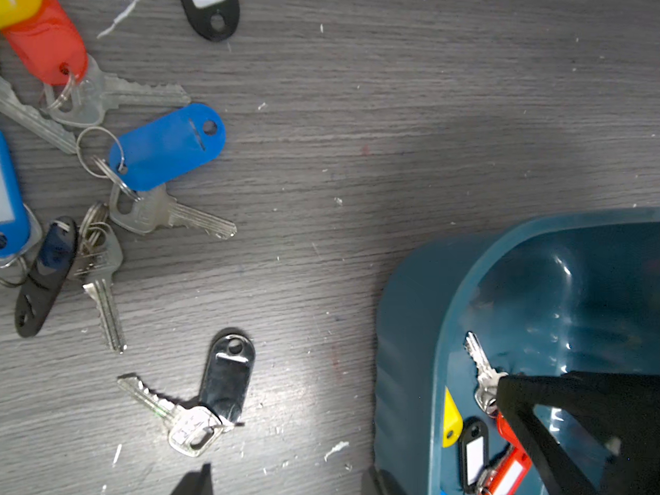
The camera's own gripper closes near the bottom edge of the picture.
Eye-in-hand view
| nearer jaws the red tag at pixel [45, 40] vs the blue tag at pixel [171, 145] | the blue tag |
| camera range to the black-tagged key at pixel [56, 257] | 0.131 m |
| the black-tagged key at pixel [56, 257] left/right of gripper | left |
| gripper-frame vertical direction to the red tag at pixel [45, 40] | up |
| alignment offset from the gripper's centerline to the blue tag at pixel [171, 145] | 0.044 m left and 0.074 m up |
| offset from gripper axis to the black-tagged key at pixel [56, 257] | 0.083 m left and 0.040 m up |
